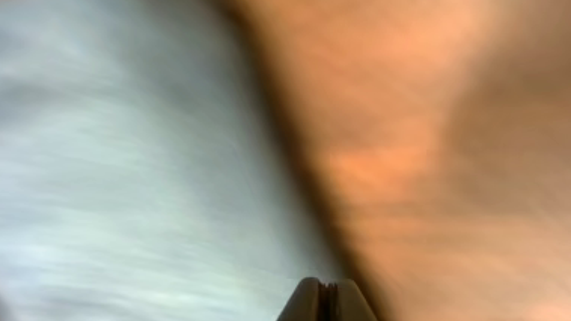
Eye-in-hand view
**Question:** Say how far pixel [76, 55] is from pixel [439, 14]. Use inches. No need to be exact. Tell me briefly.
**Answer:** Straight line: 6 inches.

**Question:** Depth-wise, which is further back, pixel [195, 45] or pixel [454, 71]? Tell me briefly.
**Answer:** Looks like pixel [195, 45].

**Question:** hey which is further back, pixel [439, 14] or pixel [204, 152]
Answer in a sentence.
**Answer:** Pixel [204, 152] is the more distant one.

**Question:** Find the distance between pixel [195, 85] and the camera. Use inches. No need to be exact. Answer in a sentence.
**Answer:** I'd say 7 inches.

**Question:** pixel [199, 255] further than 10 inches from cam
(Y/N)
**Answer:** N.

